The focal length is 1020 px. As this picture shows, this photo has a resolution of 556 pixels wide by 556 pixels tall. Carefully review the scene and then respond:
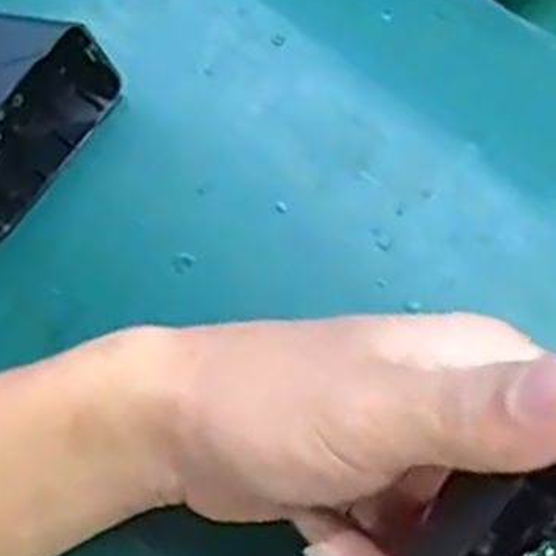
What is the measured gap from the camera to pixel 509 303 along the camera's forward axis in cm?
32.5

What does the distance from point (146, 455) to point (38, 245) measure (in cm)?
10.5

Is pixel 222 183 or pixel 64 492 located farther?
pixel 222 183

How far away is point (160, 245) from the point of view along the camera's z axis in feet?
1.082

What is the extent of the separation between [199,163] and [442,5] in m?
0.102

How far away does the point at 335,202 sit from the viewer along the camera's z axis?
1.091 feet

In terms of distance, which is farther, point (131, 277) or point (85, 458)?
point (131, 277)

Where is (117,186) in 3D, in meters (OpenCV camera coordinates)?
(-0.053, -0.030, 0.334)

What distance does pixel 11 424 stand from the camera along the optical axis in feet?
0.836

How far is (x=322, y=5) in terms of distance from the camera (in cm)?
35.0

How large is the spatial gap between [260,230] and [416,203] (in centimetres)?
5.2

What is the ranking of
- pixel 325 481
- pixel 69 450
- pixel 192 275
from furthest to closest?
pixel 192 275 > pixel 69 450 > pixel 325 481

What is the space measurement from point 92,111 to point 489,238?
13.7 cm

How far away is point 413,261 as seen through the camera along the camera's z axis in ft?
1.078

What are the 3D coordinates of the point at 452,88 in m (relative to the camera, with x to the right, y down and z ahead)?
(0.059, -0.064, 0.340)

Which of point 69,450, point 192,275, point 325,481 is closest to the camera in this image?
point 325,481

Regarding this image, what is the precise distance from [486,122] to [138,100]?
11.7 centimetres

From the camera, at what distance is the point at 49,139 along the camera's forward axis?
1.101 ft

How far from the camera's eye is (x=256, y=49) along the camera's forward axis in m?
0.344

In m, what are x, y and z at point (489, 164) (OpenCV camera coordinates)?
(0.070, -0.037, 0.334)

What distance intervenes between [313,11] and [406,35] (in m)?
0.033

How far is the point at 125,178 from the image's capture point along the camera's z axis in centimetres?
33.4
